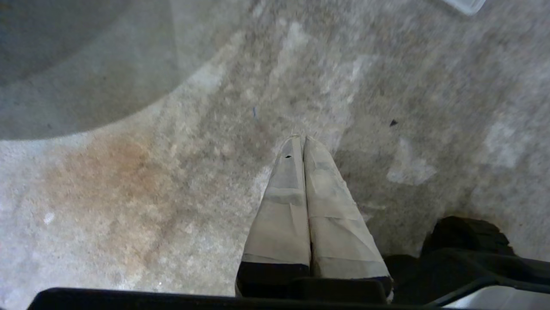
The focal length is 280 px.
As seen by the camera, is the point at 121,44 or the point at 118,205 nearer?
the point at 121,44

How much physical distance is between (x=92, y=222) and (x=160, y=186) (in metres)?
0.160

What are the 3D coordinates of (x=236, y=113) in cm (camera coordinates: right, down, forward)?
(-7.1, -8.2, 50.1)

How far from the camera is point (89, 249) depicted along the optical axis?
0.556m

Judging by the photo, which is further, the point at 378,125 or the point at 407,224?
the point at 407,224

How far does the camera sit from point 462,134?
0.500 meters

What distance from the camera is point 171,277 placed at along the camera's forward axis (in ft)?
1.846

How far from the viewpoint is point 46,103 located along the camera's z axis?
50.6 cm

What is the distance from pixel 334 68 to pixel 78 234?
1.933ft

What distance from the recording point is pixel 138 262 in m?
0.558

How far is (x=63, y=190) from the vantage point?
535mm

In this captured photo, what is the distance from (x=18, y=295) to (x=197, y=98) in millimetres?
566

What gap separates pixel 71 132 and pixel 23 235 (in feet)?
0.792

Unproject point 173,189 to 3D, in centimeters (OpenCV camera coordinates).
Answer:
(-19.4, 5.8, 52.9)

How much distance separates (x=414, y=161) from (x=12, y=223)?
0.793 meters

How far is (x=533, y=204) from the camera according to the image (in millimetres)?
522

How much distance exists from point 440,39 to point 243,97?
353 mm

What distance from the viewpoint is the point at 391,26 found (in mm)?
469

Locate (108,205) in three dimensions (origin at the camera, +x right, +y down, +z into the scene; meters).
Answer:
(-0.325, 0.091, 0.539)

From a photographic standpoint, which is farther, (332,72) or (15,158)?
(15,158)

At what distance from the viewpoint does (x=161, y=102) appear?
50.0cm
